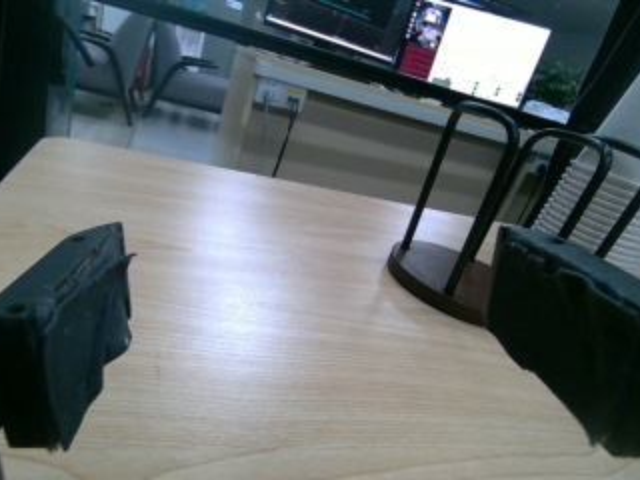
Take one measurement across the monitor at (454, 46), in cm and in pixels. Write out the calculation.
Actual size ≈ 59.4 cm
Edge pixels: (406, 33), (535, 69)
Apparent size = √((535 − 406)² + (69 − 33)²) = 134 px
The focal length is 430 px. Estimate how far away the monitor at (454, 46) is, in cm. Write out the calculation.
Depth = focal length × actual size / apparent size = 430 × 59.4 / 134 = 190.6 cm
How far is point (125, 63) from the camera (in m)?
3.013
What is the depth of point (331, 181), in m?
1.662
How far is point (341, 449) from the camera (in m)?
0.163
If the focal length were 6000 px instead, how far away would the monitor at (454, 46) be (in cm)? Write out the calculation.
Depth = focal length × actual size / apparent size = 6000 × 59.4 / 134 = 2659.7 cm
